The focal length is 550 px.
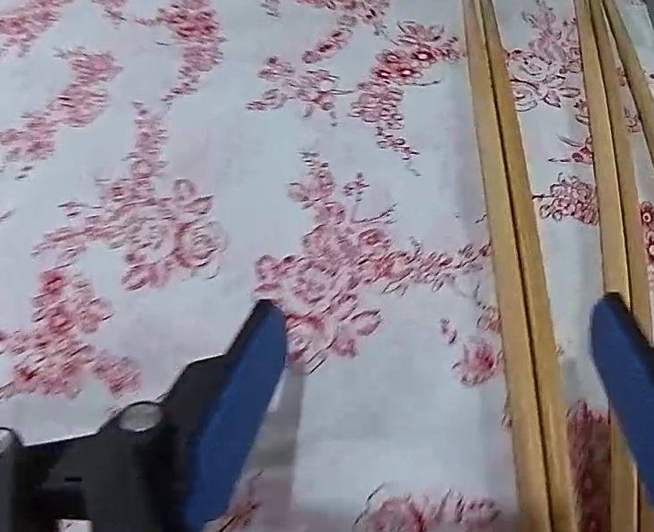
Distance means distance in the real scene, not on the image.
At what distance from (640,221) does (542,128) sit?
0.050 metres

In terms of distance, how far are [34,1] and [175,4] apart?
93 mm

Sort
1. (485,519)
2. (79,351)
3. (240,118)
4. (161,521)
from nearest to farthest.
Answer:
(161,521) < (485,519) < (79,351) < (240,118)

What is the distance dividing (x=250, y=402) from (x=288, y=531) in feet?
0.161

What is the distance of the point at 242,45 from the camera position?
0.678ft

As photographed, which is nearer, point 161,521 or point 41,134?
point 161,521

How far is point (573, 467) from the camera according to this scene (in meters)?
0.130

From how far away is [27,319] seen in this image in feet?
0.525

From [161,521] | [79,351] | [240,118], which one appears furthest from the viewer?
[240,118]

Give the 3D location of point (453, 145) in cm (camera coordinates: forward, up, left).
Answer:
(17.8, 4.1, -4.3)

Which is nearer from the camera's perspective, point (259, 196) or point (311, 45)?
point (259, 196)

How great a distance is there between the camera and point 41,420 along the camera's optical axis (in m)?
0.146

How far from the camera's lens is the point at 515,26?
203 mm

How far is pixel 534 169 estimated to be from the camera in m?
0.172

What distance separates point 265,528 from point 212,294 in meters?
0.068

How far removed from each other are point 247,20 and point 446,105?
0.094m

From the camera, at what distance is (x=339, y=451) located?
0.139m

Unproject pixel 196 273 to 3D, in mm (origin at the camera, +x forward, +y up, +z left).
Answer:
(165, -3, 40)

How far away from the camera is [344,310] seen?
156mm

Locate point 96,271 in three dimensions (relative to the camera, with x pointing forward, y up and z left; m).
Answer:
(0.167, -0.004, 0.075)

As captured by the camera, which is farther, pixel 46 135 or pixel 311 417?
pixel 46 135

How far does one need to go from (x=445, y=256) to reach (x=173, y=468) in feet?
0.350

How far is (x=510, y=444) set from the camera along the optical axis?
135 millimetres
